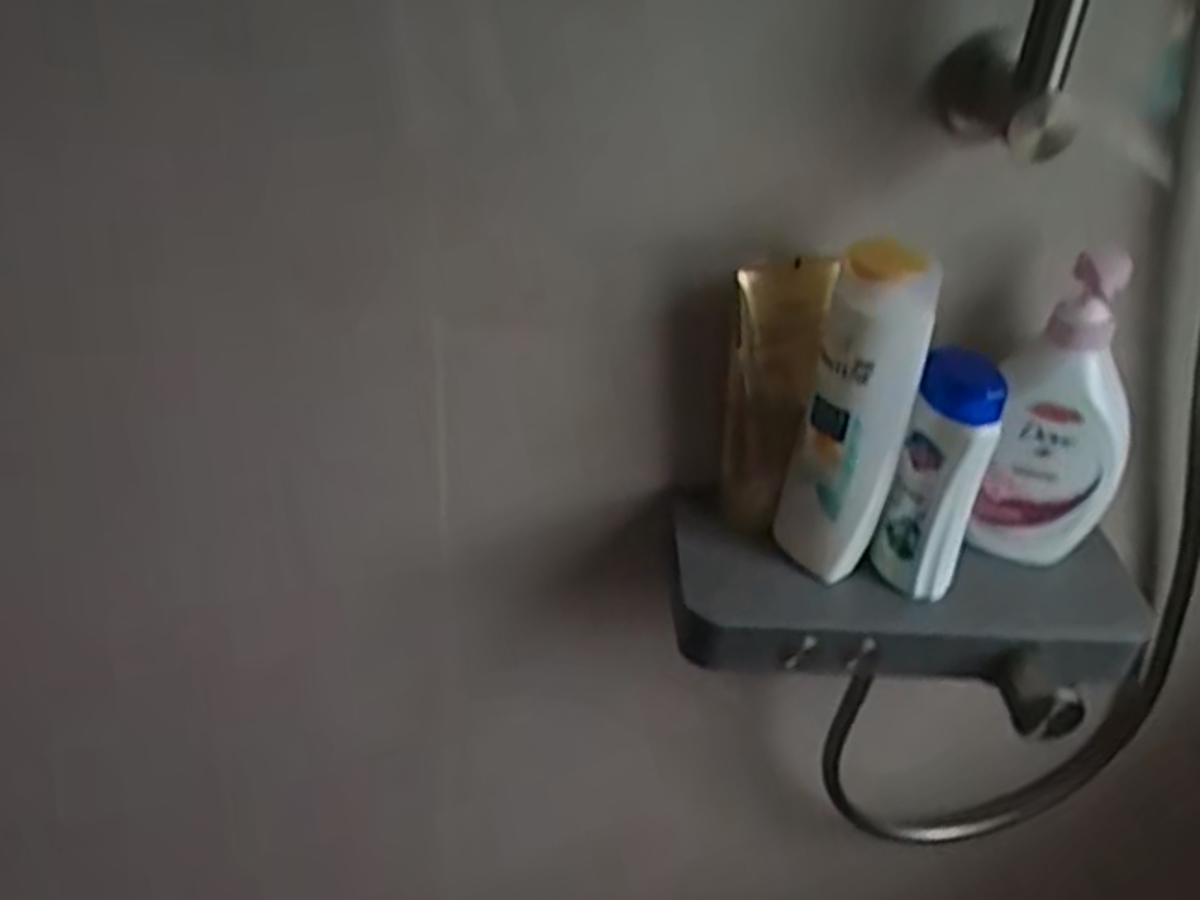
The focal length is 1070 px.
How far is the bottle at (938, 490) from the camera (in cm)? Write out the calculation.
Edge pixels: (977, 352), (904, 595)
True size ~ 15.1 cm
Size in pixels = sqrt((977 - 904)**2 + (595 - 352)**2) = 254 px
Distance = focal length * true size / size in pixels = 1070 * 15.1 / 254 = 63.6 cm
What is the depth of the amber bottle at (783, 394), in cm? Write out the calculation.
Edge pixels: (801, 255), (740, 530)
True size ~ 17.5 cm
Size in pixels = sqrt((801 - 740)**2 + (530 - 255)**2) = 282 px
Distance = focal length * true size / size in pixels = 1070 * 17.5 / 282 = 66.4 cm
